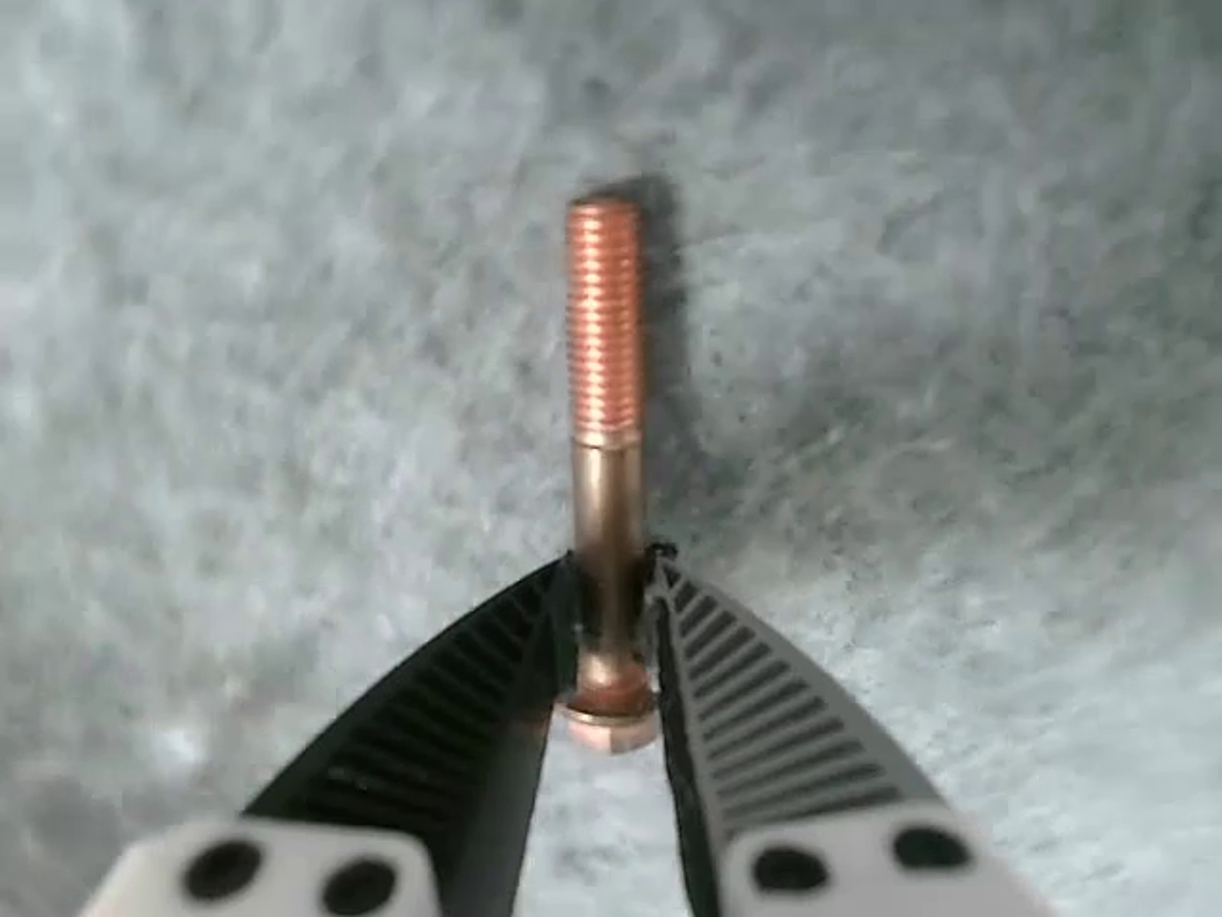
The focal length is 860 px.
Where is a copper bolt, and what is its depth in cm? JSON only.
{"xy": [613, 692], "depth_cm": 12.5}
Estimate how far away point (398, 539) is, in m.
0.13
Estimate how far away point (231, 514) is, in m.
0.13
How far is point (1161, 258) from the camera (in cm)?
11.3
